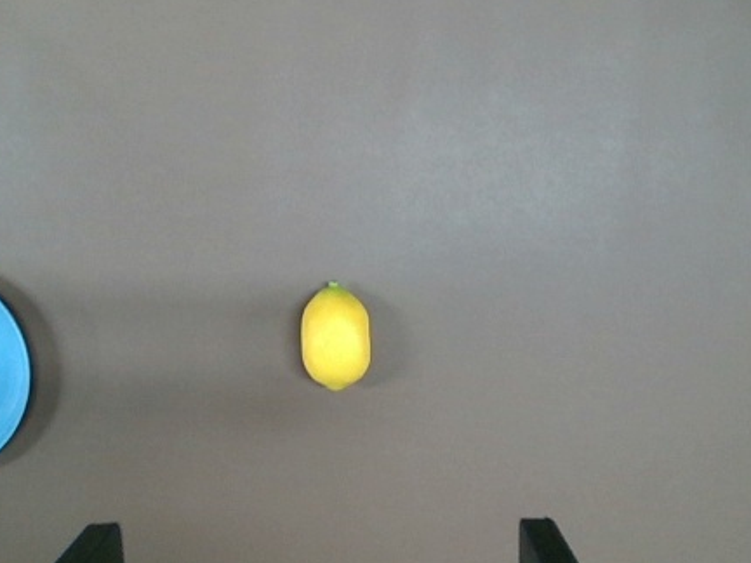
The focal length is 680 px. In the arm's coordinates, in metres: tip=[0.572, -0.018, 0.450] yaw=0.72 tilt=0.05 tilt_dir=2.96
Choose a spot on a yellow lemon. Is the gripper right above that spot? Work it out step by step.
Yellow lemon: at (336, 337)
Going straight down, the gripper lands at: (364, 318)
Error right in the image ≈ -0.023 m
Error up in the image ≈ -0.014 m
Image right, in the arm's axes = (cos(yaw), sin(yaw)) = (cos(0.72), sin(0.72)) = (0.752, 0.659)
Image up, in the arm's axes = (-sin(yaw), cos(yaw)) = (-0.659, 0.752)
Move = error right · image right + error up · image up = -0.023 · (0.752, 0.659) + (-0.014) · (-0.659, 0.752) = (-0.008, -0.026) m
New position = tip + move = (0.572, -0.018) + (-0.008, -0.026) = (0.564, -0.044) m
Length of the move = √((-0.008)² + (-0.026)²) = 0.027 m
Lined up (within 0.02 m)? 0.027 ≥ 0.02, so no
